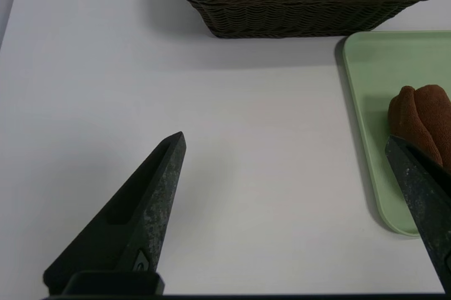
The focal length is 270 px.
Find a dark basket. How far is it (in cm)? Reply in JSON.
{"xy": [236, 18], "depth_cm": 30.7}
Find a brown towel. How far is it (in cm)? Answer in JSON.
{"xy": [424, 119], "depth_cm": 27.8}
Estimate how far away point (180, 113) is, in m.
0.319
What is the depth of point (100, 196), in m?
0.280
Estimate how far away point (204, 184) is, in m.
0.292
